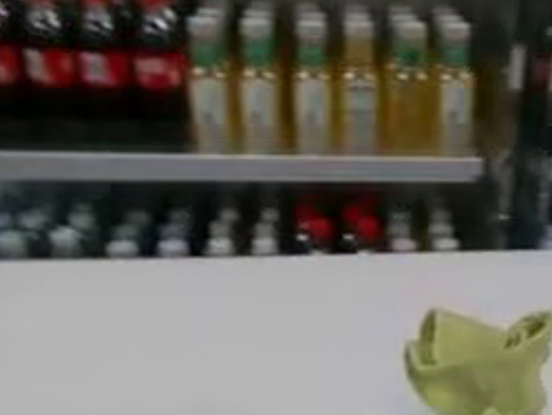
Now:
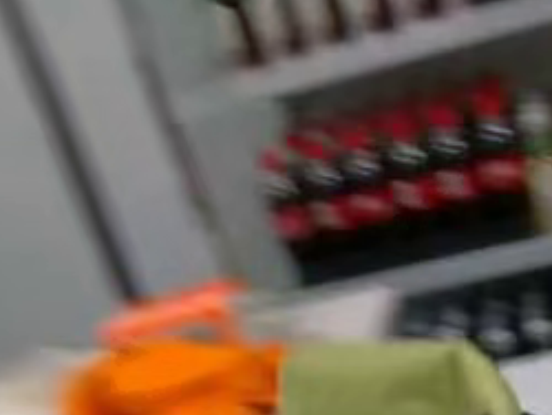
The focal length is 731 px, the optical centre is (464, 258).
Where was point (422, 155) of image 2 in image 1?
[59, 26]
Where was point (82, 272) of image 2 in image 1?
out of view
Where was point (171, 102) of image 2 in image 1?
out of view
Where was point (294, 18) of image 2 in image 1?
out of view
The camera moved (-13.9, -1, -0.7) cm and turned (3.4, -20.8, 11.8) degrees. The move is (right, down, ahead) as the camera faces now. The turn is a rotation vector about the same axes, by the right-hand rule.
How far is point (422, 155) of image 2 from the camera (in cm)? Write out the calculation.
Match in image 1: (59, 26)
Lens distortion: small
Without the rotation = (59, 26) rotated by (-3.4, 20.8, -11.8) degrees = (332, 149)
Disparity in x = 332 - 422 = -90 px
Pixels from centre = 332 - 464 = -132 px
Depth = (focal length * move right - pixels from centre * move ahead) / disparity = (731 * (-13.9) - (-132) * (-0.7)) / (-90) = (-10160.9 - 92.4) / (-90) = -10253.3 / (-90) = 113.9 cm
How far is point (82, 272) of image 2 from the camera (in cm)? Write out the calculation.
Match in image 1: out of view, so can't triangulate
Estimated depth ≈ 190.1 cm
